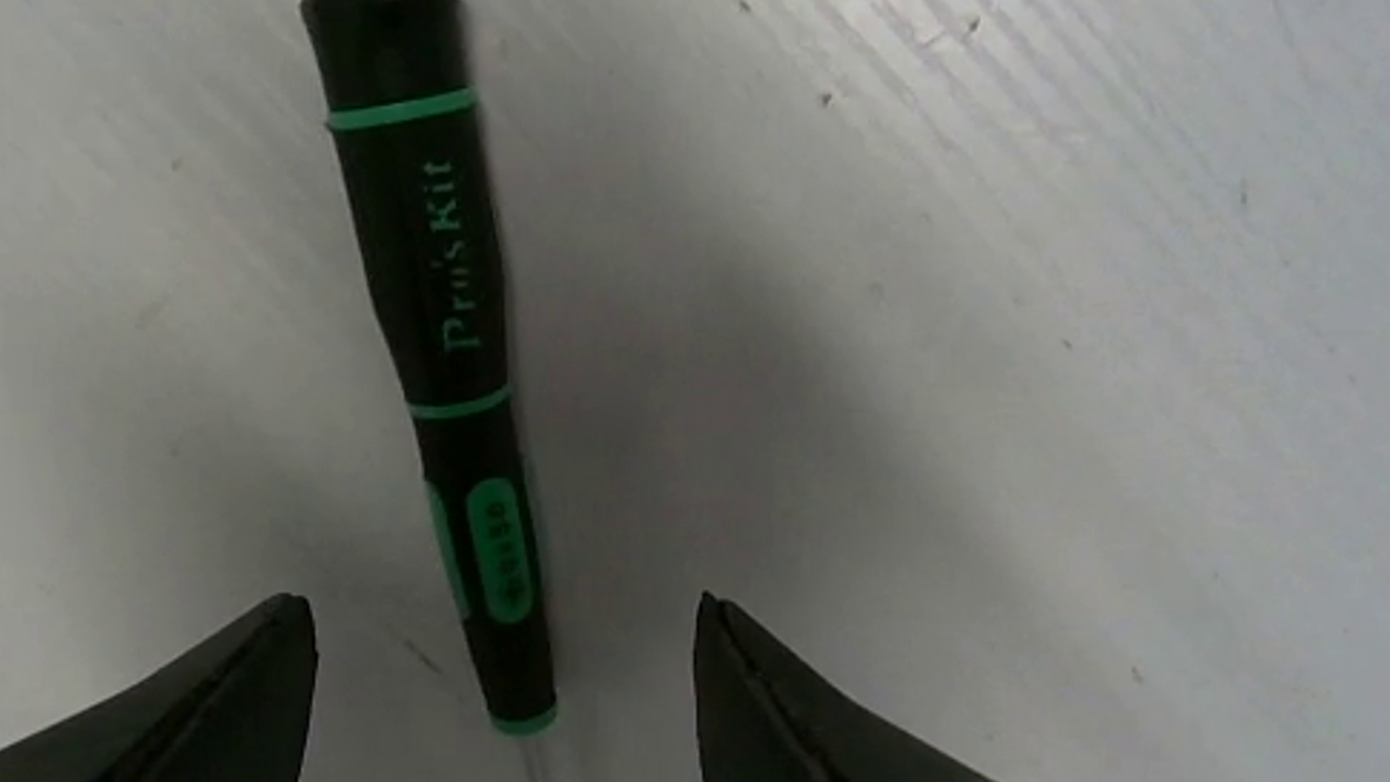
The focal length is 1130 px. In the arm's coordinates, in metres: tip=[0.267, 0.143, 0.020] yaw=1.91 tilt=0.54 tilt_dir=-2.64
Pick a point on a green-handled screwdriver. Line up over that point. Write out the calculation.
Green-handled screwdriver: pixel (391, 35)
Going straight down, the gripper lands at: (500, 623)
Error right in the image ≈ -0.010 m
Error up in the image ≈ 0.073 m
Image right, in the arm's axes = (cos(yaw), sin(yaw)) = (cos(1.91), sin(1.91)) = (-0.333, 0.943)
Image up, in the arm's axes = (-sin(yaw), cos(yaw)) = (-0.943, -0.333)
Move = error right · image right + error up · image up = -0.010 · (-0.333, 0.943) + 0.073 · (-0.943, -0.333) = (-0.066, -0.034) m
New position = tip + move = (0.267, 0.143) + (-0.066, -0.034) = (0.201, 0.109) m
Distance to move = √((-0.066)² + (-0.034)²) = 0.074 m
Lined up before moving (within 0.02 m)? 0.074 ≥ 0.02, so no
